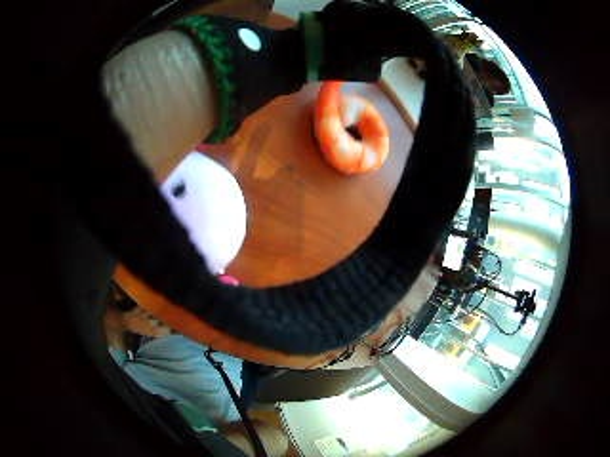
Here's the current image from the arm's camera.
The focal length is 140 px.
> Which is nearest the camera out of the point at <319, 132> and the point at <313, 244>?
the point at <319, 132>
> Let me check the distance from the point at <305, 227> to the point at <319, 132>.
123 millimetres
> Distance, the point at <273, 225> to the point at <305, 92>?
194 millimetres
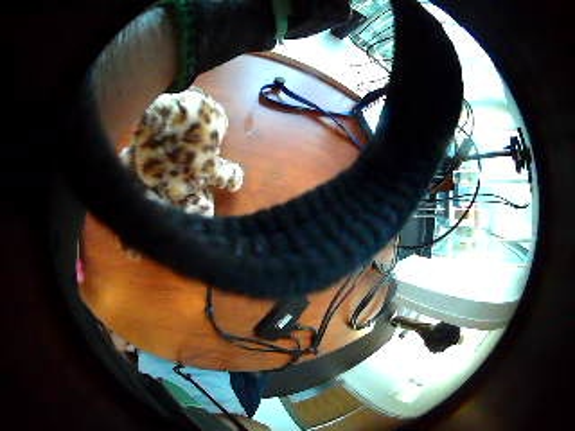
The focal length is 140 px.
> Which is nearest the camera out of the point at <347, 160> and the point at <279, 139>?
the point at <279, 139>
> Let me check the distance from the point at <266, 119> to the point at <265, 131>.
28 millimetres
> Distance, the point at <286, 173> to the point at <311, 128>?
98 millimetres
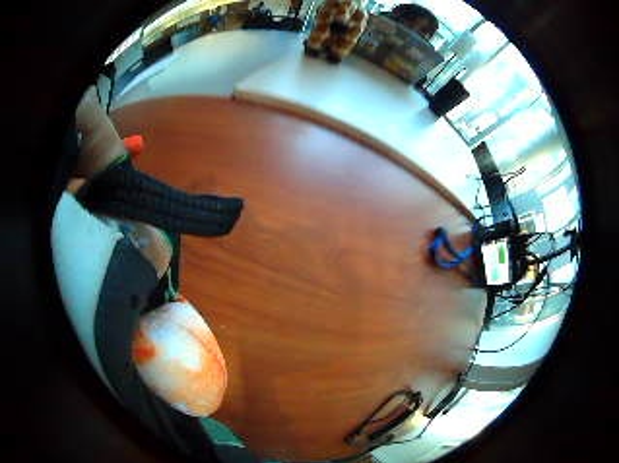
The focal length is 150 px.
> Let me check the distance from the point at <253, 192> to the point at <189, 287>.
97 millimetres
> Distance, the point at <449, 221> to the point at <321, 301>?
257 millimetres
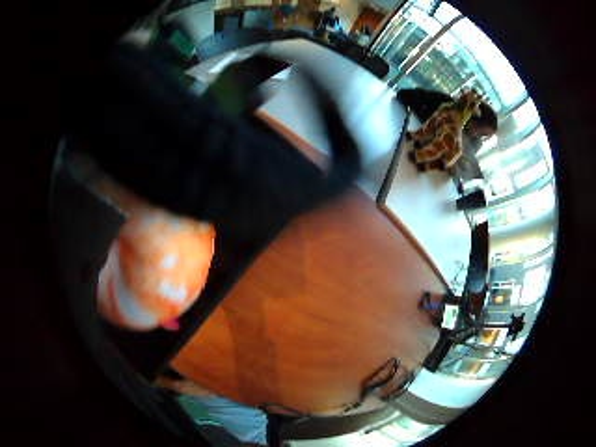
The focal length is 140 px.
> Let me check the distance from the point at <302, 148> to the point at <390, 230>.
274 millimetres
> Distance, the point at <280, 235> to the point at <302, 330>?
181 millimetres
